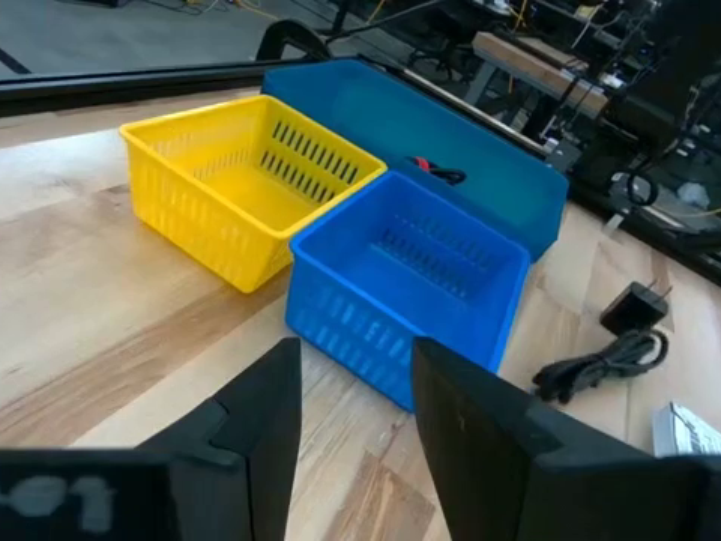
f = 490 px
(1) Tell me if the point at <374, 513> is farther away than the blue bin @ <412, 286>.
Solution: Nope.
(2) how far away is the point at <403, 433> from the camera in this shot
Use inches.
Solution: 10 in.
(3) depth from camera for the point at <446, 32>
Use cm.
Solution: 500 cm.
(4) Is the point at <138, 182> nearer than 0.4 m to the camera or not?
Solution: Yep.
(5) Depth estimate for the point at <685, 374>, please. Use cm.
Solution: 42 cm.
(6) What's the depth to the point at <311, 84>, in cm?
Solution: 45 cm.
